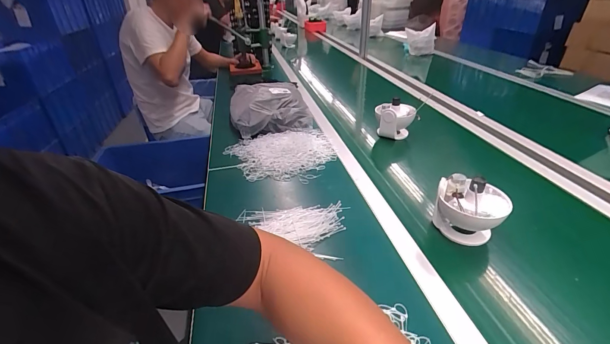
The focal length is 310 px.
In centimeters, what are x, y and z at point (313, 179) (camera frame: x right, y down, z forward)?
(2.0, 1.8, 74.5)

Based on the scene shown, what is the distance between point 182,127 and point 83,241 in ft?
4.23

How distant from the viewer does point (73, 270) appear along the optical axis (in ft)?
0.64

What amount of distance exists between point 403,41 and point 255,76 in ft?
5.40

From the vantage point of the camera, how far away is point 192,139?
136.0cm

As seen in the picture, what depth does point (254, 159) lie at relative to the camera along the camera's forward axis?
81.8cm

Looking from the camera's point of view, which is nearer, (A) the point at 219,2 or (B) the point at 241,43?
(B) the point at 241,43

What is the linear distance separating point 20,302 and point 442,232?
59.0cm

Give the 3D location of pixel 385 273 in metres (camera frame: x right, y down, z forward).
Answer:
(0.128, 0.161, 0.495)

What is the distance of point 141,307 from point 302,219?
39.3 centimetres

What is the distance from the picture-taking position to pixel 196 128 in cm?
141.2

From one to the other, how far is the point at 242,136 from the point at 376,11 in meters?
2.22

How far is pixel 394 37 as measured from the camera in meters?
2.41

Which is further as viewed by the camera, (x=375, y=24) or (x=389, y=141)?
(x=375, y=24)

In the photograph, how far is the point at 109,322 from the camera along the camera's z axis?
0.21 m

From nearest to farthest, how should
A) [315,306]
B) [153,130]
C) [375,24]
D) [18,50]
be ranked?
[315,306], [153,130], [18,50], [375,24]

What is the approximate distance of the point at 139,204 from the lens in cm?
24.3

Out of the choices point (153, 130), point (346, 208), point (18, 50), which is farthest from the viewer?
point (18, 50)

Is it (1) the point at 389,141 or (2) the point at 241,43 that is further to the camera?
(2) the point at 241,43

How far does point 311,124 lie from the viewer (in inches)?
38.12

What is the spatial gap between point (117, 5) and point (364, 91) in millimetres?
1862

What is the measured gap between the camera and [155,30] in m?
1.16

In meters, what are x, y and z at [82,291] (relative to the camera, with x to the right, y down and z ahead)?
(-0.142, 0.076, 0.199)
